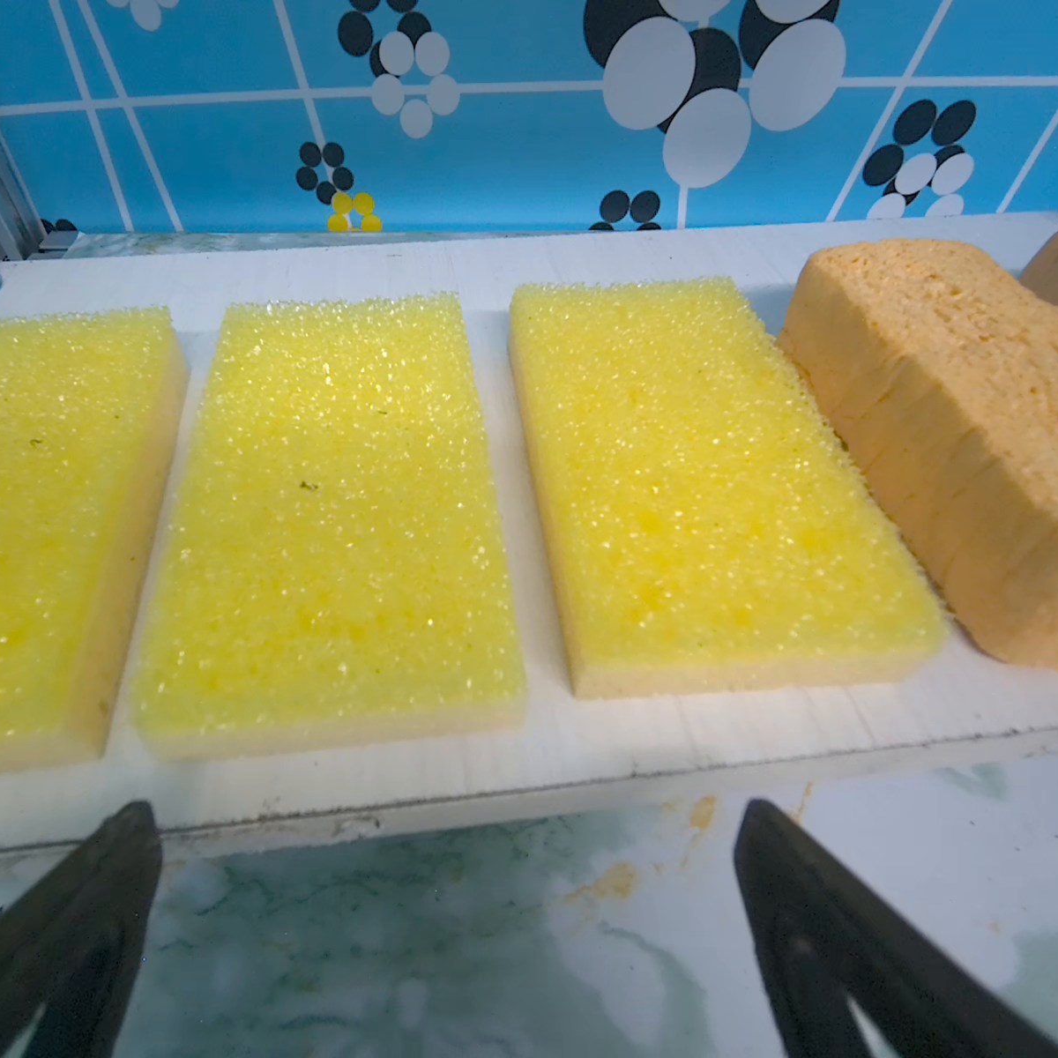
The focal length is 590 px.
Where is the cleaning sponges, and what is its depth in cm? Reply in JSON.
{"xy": [330, 512], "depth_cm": 12.2}
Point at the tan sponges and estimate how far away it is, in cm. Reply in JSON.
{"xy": [989, 459], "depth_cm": 12.2}
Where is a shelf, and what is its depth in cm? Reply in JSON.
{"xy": [385, 778], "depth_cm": 11.0}
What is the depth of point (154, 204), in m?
0.414
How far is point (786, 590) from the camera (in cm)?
11.4
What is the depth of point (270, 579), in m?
0.112
